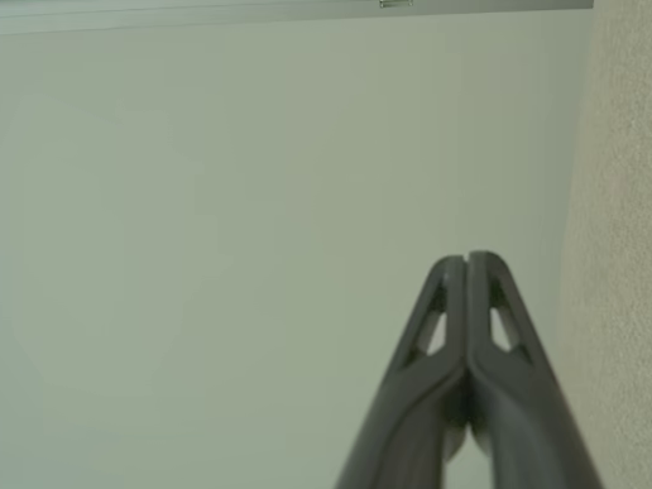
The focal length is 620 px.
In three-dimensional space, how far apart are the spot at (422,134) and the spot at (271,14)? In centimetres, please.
21.6 cm
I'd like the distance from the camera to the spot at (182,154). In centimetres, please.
77.1 cm
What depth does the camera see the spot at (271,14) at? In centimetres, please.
66.5 cm
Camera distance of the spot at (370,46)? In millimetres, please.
680 mm
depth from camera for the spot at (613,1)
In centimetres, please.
30.4 cm
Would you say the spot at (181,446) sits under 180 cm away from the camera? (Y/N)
Y
